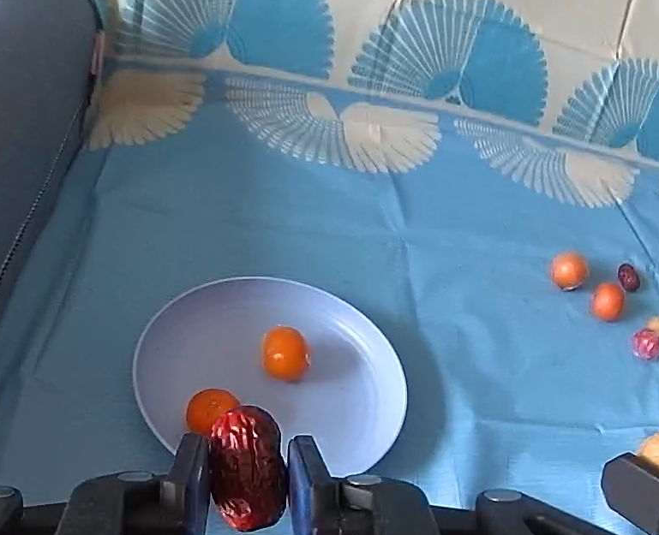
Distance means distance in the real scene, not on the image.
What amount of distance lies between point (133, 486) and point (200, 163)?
60.0cm

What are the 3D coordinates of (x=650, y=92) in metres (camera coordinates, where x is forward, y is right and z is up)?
(0.828, 0.475, 0.257)

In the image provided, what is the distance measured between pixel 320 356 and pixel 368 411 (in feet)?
0.197

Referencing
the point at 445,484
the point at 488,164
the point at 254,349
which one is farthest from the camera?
the point at 488,164

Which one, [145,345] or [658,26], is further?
[658,26]

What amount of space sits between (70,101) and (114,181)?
0.343ft

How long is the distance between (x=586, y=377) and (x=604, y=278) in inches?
6.15

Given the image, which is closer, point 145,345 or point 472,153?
point 145,345

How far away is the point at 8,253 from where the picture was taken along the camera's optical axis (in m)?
0.461

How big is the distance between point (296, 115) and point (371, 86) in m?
0.109

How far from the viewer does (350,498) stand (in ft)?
0.346

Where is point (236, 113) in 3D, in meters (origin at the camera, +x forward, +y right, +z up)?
(0.746, -0.109, 0.186)

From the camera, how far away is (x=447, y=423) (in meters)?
0.475

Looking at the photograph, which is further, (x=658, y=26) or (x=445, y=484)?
(x=658, y=26)

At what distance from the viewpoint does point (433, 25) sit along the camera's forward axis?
761mm

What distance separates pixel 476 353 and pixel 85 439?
329 mm

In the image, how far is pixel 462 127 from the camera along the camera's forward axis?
817 mm

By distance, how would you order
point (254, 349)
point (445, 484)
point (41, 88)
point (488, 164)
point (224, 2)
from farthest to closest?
point (488, 164) > point (224, 2) > point (41, 88) > point (254, 349) > point (445, 484)

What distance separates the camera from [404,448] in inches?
17.82

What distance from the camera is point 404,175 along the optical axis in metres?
0.722

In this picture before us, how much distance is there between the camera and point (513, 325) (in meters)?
0.577

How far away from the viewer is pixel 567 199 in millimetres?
761

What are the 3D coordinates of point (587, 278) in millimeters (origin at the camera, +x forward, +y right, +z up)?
(649, 279, -10)
